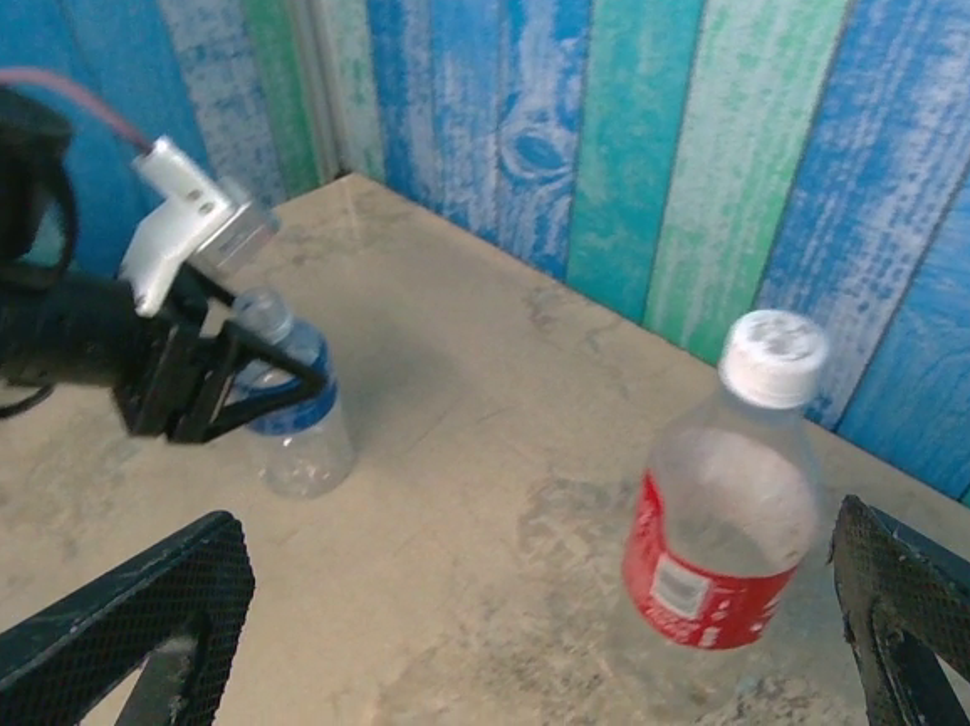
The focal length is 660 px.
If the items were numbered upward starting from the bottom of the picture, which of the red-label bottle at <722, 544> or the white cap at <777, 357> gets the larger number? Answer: the white cap
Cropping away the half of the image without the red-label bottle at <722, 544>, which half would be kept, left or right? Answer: right
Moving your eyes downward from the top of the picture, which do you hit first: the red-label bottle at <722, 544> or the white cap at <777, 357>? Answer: the white cap
